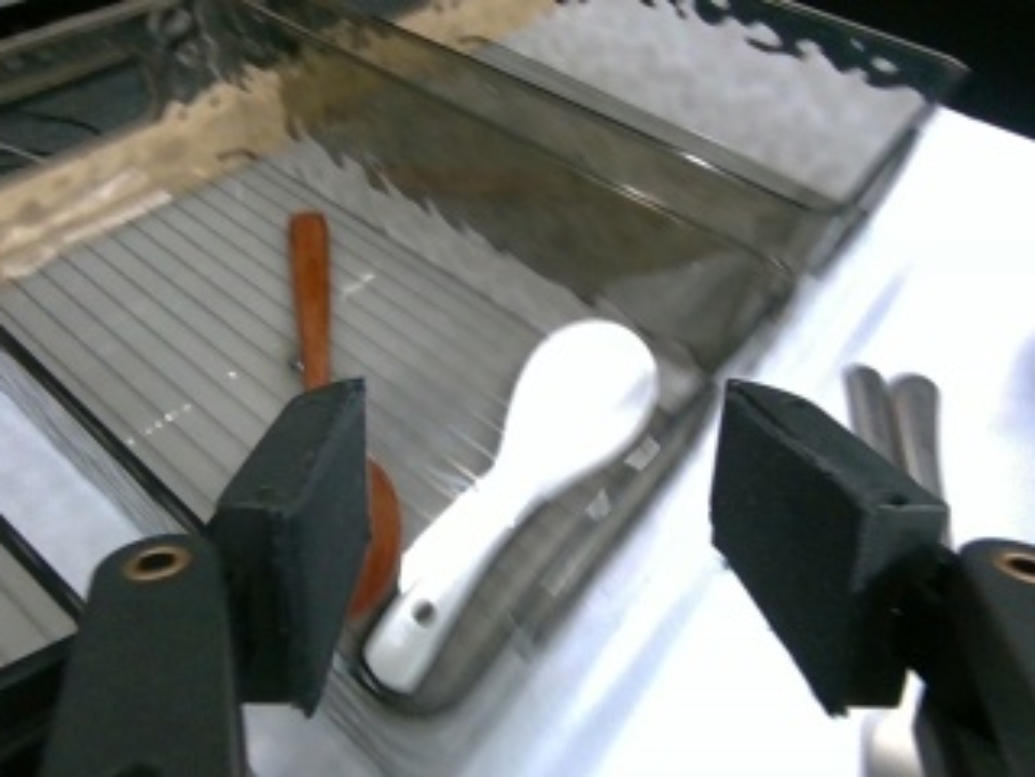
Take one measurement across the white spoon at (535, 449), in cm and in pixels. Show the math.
Physical size ≈ 13.1 cm
Edge pixels: (366, 644), (636, 334)
Size in the image = √((636 - 366)² + (644 - 334)²) = 411 px
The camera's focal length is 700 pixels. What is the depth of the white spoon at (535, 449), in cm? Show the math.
Depth = focal length × physical size / size in the image = 700 × 13.1 / 411 = 22.3 cm
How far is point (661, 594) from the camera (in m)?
0.214
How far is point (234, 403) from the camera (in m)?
0.247
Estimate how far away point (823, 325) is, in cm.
29.2
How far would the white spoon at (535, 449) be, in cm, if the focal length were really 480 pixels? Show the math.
Depth = focal length × physical size / size in the image = 480 × 13.1 / 411 = 15.3 cm
